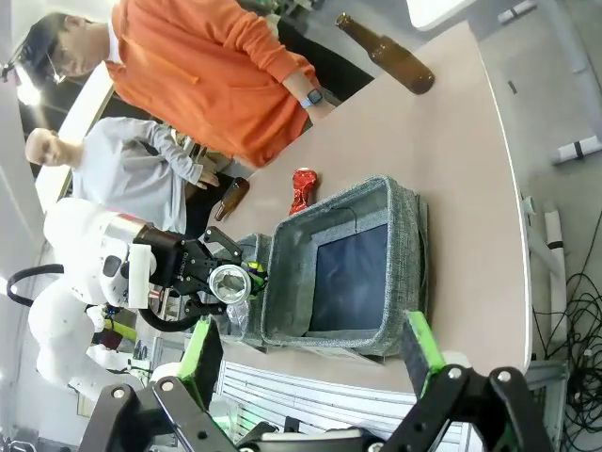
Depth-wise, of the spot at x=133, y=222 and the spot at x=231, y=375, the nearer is the spot at x=133, y=222.
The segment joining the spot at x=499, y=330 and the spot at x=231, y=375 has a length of 1002 millimetres.
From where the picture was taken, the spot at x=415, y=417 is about 78 millimetres away.
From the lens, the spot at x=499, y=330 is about 321 millimetres away.
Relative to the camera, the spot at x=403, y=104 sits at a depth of 569 millimetres.
